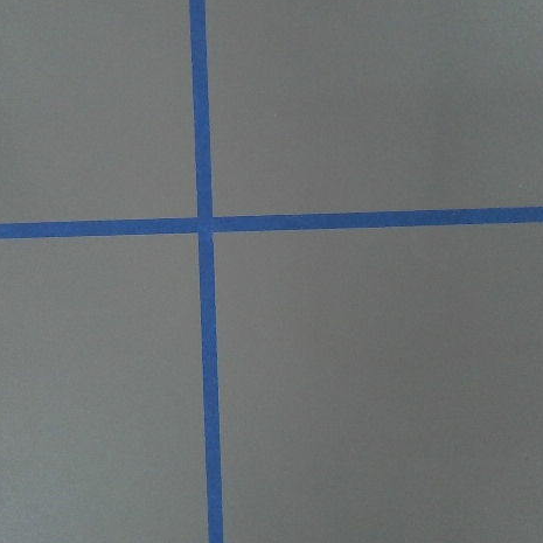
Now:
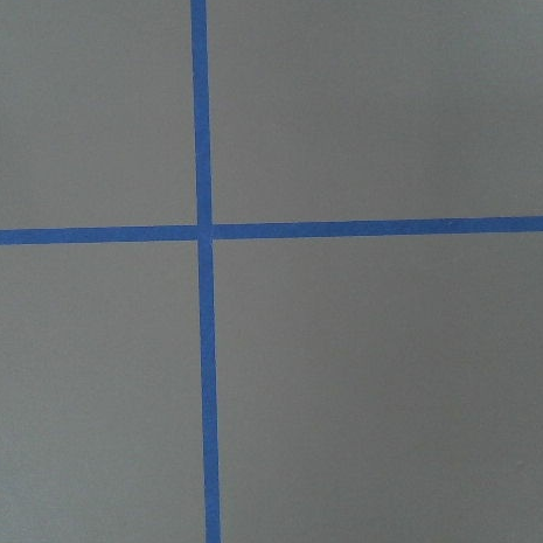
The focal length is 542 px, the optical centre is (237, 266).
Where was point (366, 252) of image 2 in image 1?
[368, 244]
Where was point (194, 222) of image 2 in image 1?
[194, 215]
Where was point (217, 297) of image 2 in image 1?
[218, 290]
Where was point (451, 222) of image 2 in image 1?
[455, 213]
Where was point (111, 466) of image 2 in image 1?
[112, 462]
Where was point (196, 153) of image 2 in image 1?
[196, 145]
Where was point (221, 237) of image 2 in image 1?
[222, 230]
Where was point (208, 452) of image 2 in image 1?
[210, 447]
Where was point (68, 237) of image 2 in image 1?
[66, 231]
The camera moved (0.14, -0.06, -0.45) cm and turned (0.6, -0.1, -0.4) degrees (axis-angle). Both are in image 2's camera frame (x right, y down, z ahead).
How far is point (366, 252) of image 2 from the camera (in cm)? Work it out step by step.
In image 1: (368, 244)
Lens distortion: small
With the camera's turn undone = (368, 244) rotated by (-0.6, 0.1, 0.4) degrees = (369, 251)
Parallax in x = 369 − 366 = 3 px, too small to triangulate
Depth ≈ 35.8 cm
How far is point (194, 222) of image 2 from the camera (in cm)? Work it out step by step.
In image 1: (194, 215)
Lens distortion: small
With the camera's turn undone = (194, 215) rotated by (-0.6, 0.1, 0.4) degrees = (195, 220)
Parallax in y = 220 − 222 = -2 px, too small to triangulate
Depth ≈ 35.9 cm
